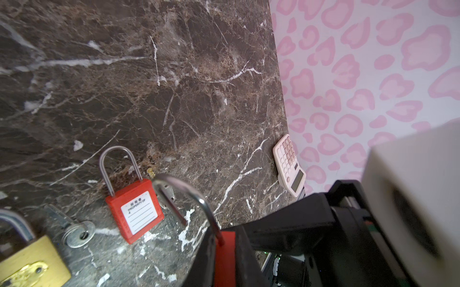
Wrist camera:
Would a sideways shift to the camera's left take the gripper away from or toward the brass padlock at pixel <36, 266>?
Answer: Toward.
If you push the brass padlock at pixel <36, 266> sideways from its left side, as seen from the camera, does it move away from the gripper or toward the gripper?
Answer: Toward the gripper.
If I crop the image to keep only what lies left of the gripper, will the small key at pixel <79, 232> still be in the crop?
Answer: Yes.
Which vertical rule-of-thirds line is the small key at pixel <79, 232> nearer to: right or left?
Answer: Left.
